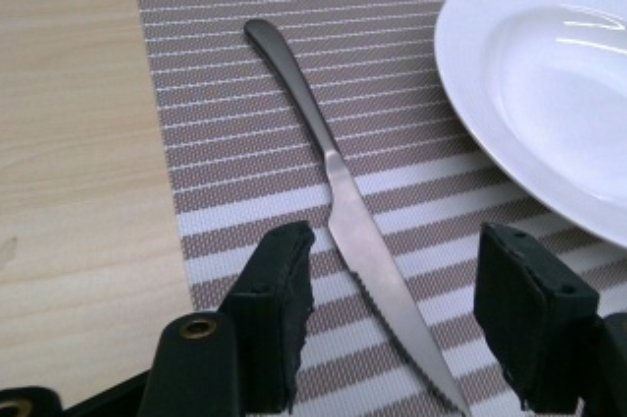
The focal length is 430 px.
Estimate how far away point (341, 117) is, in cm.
22.6
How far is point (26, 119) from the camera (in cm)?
19.5
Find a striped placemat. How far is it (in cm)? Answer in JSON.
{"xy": [238, 148], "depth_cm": 20.6}
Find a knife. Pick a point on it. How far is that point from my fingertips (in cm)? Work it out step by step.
Where the fingertips would meet: pixel (396, 264), depth ≈ 11.4 cm
Knife: pixel (356, 223), depth ≈ 19.3 cm
Ahead = object depth - fingertip depth = 19.3 - 11.4 = 7.9 cm
Right of the fingertips ≈ -1.1 cm
Down from the fingertips ≈ -1.3 cm
Total distance = √(ahead² + right² + down²) = √(7.9² + (-1.1)² + (-1.3)²) = 8.1 cm
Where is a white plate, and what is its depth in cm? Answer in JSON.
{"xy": [622, 119], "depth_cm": 25.2}
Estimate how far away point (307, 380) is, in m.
0.161
